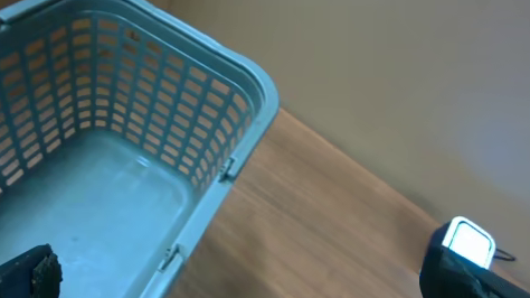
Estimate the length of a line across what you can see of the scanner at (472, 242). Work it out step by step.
Actual size ≈ 9.3 cm
Edge pixels: (448, 228), (493, 254)
Size in pixels = √((493 − 448)² + (254 − 228)²) = 52 px
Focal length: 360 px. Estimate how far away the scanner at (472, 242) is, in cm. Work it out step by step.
Distance from the camera = focal length × actual size ÷ size in pixels = 360 × 9.3 ÷ 52 = 64.4 cm
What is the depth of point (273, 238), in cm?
63.9
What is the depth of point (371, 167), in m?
0.836
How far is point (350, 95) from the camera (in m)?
0.772
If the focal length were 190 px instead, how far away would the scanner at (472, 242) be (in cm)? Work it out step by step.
Distance from the camera = focal length × actual size ÷ size in pixels = 190 × 9.3 ÷ 52 = 34.0 cm
